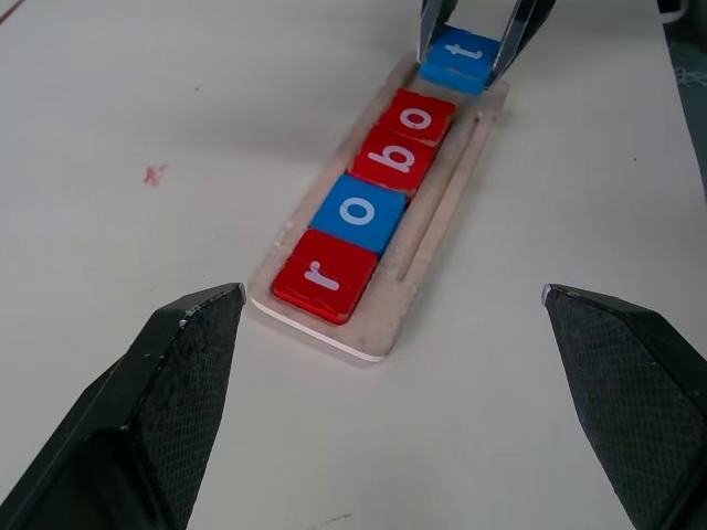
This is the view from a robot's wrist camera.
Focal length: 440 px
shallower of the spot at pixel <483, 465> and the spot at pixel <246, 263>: The spot at pixel <483, 465>
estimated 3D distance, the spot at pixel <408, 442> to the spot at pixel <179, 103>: 19 cm
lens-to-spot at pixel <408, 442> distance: 15 cm
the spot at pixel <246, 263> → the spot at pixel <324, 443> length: 8 cm
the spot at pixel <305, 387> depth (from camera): 16 cm
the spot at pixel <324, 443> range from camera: 15 cm
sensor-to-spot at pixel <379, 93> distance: 23 cm
